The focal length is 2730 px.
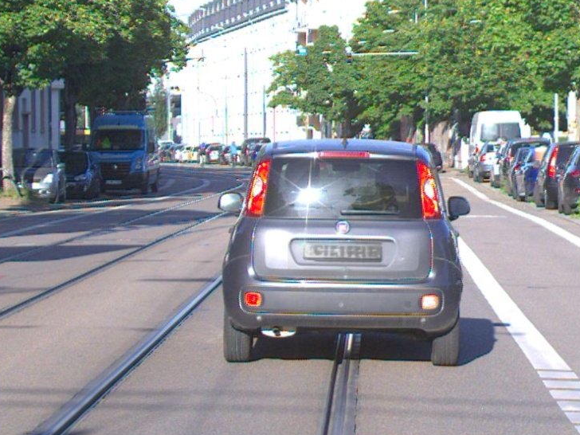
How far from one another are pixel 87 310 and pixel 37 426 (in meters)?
9.49

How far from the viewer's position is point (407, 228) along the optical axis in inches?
690

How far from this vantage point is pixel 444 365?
18.3 metres

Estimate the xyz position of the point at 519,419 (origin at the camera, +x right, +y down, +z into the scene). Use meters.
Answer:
(1.27, 1.11, 15.11)

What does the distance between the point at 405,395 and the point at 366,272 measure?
1475mm

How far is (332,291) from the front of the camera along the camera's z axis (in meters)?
17.4

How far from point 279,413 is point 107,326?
699 cm

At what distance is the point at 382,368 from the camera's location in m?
17.9

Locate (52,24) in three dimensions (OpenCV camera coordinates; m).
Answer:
(-6.10, -4.96, 70.60)

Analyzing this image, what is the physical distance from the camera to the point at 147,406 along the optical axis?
615 inches

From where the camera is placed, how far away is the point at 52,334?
2095cm

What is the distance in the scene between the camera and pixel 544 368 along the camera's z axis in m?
18.4

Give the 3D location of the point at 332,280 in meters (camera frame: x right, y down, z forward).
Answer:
(0.27, 0.40, 17.50)

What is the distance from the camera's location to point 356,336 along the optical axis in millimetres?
18349

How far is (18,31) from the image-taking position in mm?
69524

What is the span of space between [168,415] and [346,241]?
9.20 feet
